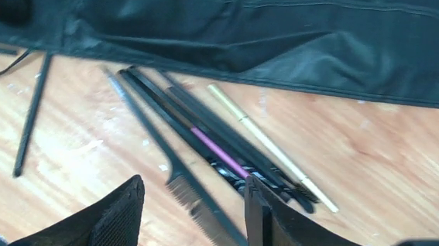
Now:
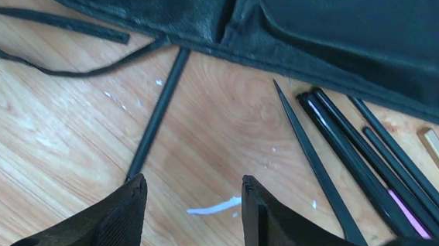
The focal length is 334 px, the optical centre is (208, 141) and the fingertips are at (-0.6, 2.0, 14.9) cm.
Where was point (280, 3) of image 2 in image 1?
[96, 19]
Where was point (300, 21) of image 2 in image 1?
[110, 27]
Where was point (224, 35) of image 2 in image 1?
[66, 43]
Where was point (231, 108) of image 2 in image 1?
[82, 86]
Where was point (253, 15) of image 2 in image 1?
[80, 28]
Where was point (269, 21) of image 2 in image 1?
[91, 30]
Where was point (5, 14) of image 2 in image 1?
out of view
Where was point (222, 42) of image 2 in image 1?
[66, 46]
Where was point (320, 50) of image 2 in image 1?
[128, 43]
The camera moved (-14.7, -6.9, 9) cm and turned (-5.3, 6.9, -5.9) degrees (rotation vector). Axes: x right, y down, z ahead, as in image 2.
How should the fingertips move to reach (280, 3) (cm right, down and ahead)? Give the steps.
In image 1: (96, 19)
Lens distortion: small
With the camera's turn undone = (96, 19) rotated by (5.3, -6.9, 5.9) degrees = (60, -39)
Shift in x = 60 - 280 = -220 px
Pixels from centre = 60 - 208 = -148 px
Depth = (focal length · move right - pixels from centre · move ahead) / shift = (334 · (-14.7) - (-148) · 9) / (-220) = (-4909.8 - (-1332)) / (-220) = -3577.8 / (-220) = 16.3 cm
Right of the camera = (x - centre x) · depth / focal length = (280 - 208) · 16.3 / 334 = 3.5 cm
Down from the camera = (y - centre y) · depth / focal length = (3 - 141) · 16.3 / 334 = -6.7 cm
Offset = (right, down, depth) - fingertips = (3.5, -6.7, 16.3) - (-0.6, 2.0, 14.9) = (4.1, -8.7, 1.4) cm
Is that point where the fingertips would close? no
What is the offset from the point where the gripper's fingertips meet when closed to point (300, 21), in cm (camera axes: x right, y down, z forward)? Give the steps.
In image 1: (110, 27)
Lens distortion: small
With the camera's turn undone = (110, 27) rotated by (5.3, -6.9, 5.9) degrees = (75, -27)
Shift in x = 75 - 300 = -225 px
Pixels from centre = 75 - 208 = -133 px
Depth = (focal length · move right - pixels from centre · move ahead) / shift = (334 · (-14.7) - (-133) · 9) / (-225) = (-4909.8 - (-1197)) / (-225) = -3712.8 / (-225) = 16.5 cm
Right of the camera = (x - centre x) · depth / focal length = (300 - 208) · 16.5 / 334 = 4.5 cm
Down from the camera = (y - centre y) · depth / focal length = (21 - 141) · 16.5 / 334 = -5.9 cm
Offset = (right, down, depth) - fingertips = (4.5, -5.9, 16.5) - (-0.6, 2.0, 14.9) = (5.1, -7.9, 1.6) cm
Is that point where the fingertips would close? no
